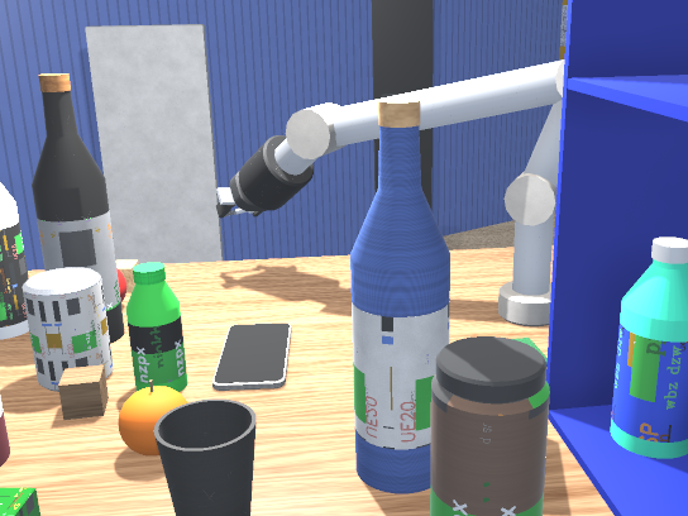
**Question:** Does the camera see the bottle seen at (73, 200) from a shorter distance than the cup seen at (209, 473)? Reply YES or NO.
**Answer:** NO.

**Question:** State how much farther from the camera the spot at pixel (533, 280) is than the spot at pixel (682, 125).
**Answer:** ~26.8cm.

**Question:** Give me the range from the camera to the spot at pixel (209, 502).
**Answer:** ~52.9cm.

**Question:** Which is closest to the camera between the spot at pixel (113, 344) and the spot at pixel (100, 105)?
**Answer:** The spot at pixel (113, 344).

